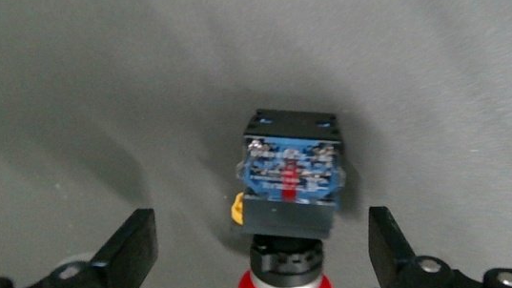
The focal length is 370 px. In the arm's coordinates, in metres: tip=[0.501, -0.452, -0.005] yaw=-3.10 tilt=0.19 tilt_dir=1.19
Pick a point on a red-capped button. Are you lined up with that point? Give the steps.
Red-capped button: pixel (289, 179)
Going straight down, the gripper lands at: (263, 232)
Error right in the image: about 0.015 m
Error up in the image: about 0.041 m
Image right, in the arm's axes = (cos(yaw), sin(yaw)) = (cos(-3.10), sin(-3.10)) = (-0.999, -0.042)
Image up, in the arm's axes = (-sin(yaw), cos(yaw)) = (0.042, -0.999)
Move = error right * image right + error up * image up = 0.015 * (-0.999, -0.042) + 0.041 * (0.042, -0.999) = (-0.013, -0.042) m
New position = tip + move = (0.501, -0.452) + (-0.013, -0.042) = (0.488, -0.494) m
Distance to move = sqrt((-0.013)^2 + (-0.042)^2) = 0.044 m
Lined up (within 0.02 m)? 0.044 >= 0.02, so no
